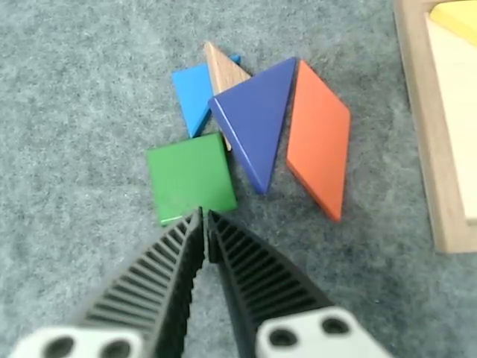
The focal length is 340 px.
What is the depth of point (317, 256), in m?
0.144
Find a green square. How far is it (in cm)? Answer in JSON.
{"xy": [190, 175], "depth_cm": 14.1}
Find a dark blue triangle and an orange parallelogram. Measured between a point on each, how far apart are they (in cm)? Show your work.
Dark blue triangle: at (257, 120), depth ≈ 14.4 cm
Orange parallelogram: at (320, 137), depth ≈ 14.4 cm
Offset across the image ≈ 2.8 cm
Depth offset = 14.4 - 14.4 = 0.0 cm
Distance = √(offset across the image² + depth offset²) = √(2.8² + 0.0²) = 2.8 cm
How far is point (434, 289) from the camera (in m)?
0.137
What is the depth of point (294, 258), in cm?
14.6
